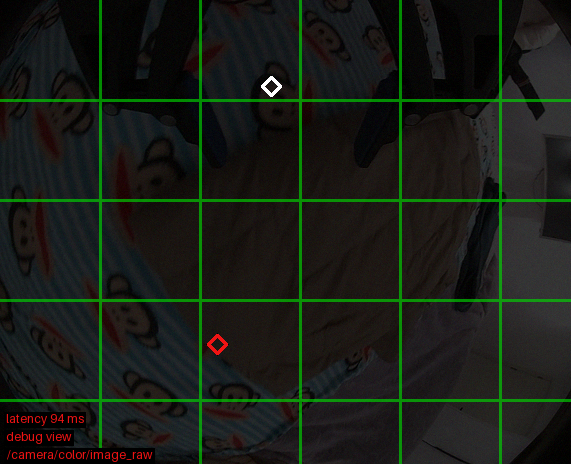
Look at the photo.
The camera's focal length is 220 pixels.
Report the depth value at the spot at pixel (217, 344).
Roughly 16.1 centimeters

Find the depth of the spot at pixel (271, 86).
Roughly 17.9 centimeters

